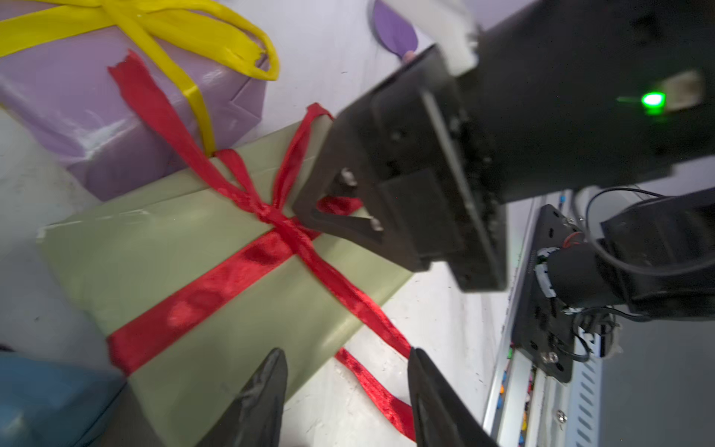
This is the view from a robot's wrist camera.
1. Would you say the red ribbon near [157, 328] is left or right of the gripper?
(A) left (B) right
(A)
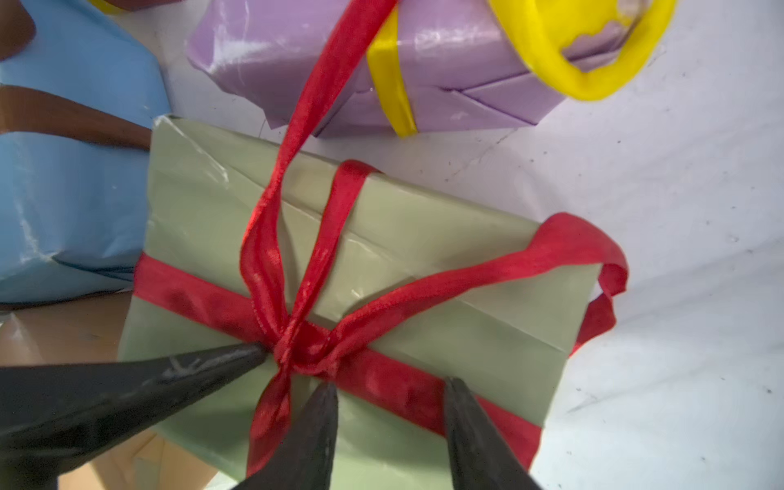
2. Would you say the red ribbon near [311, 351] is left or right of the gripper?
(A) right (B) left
(B)
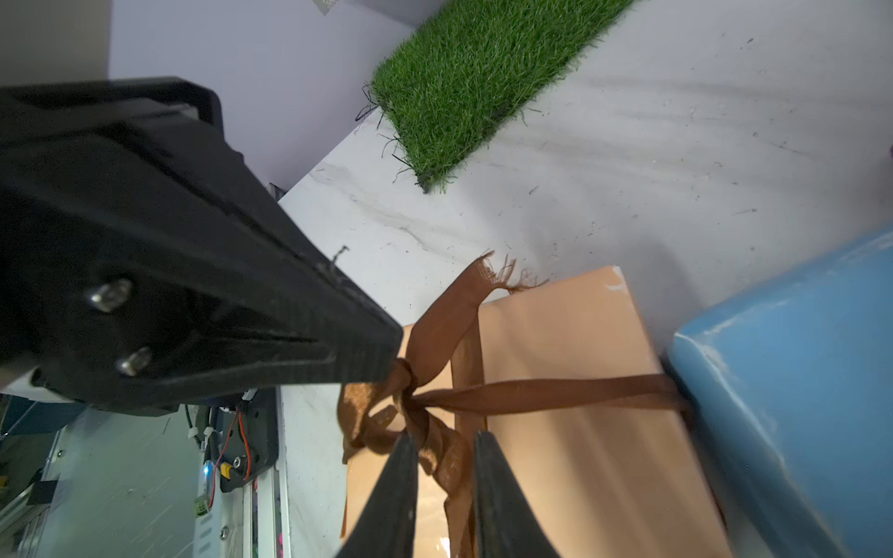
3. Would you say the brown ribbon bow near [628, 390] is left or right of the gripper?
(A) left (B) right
(B)
